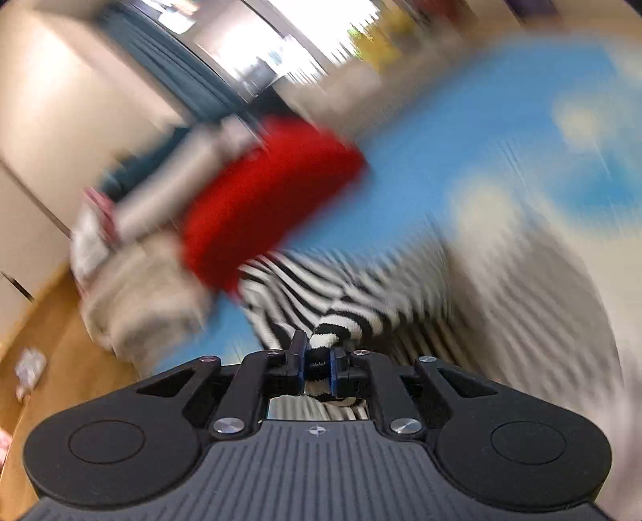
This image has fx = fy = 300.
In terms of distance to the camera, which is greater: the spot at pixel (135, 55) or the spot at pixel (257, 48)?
spot at pixel (257, 48)
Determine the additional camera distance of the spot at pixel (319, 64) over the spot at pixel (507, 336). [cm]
148.9
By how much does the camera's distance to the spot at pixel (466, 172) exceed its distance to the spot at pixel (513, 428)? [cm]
47.7
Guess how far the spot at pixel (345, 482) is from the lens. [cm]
4.2
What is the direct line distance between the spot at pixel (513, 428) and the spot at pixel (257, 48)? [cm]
232.4
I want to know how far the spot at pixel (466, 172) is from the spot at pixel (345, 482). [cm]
60.8
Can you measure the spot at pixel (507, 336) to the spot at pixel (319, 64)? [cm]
213.1
